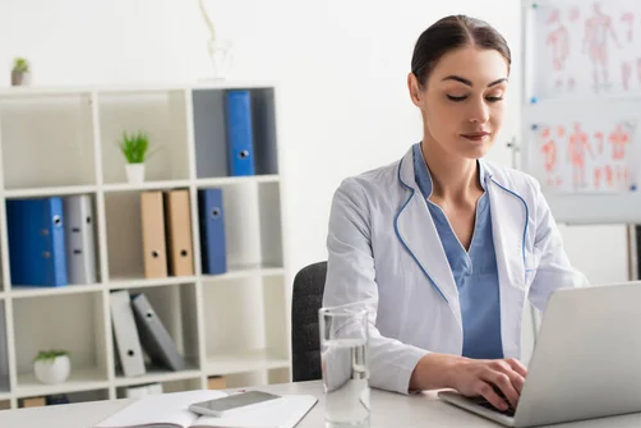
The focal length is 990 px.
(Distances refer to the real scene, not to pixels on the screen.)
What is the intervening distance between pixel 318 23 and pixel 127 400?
2236 millimetres

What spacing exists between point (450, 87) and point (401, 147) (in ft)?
6.00

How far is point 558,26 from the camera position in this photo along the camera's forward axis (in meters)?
3.39

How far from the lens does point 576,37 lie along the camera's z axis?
3.37 m

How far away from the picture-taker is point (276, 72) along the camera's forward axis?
3.54 metres

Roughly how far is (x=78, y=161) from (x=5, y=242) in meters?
0.44

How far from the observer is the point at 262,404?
1.44m

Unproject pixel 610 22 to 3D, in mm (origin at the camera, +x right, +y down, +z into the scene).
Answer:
(980, -646, 3351)

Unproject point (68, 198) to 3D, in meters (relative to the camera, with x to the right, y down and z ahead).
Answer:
(-0.79, -0.05, 3.11)

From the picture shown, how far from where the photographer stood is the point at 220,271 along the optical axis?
320 cm

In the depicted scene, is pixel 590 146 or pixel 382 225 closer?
pixel 382 225

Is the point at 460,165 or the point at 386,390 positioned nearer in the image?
the point at 386,390

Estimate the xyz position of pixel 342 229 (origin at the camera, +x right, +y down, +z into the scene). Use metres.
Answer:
(0.04, 0.03, 1.86)

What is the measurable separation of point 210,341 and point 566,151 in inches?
55.2

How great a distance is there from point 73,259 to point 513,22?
1.89m

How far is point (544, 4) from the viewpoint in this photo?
3.41m

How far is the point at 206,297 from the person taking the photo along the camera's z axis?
3.50 metres

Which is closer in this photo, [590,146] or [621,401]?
[621,401]

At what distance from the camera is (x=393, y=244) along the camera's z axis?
6.07ft

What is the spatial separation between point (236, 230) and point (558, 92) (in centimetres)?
121

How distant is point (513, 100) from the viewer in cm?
382

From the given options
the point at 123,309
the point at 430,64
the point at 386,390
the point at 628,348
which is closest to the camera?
the point at 628,348

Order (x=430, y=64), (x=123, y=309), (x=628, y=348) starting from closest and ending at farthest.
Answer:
(x=628, y=348) < (x=430, y=64) < (x=123, y=309)
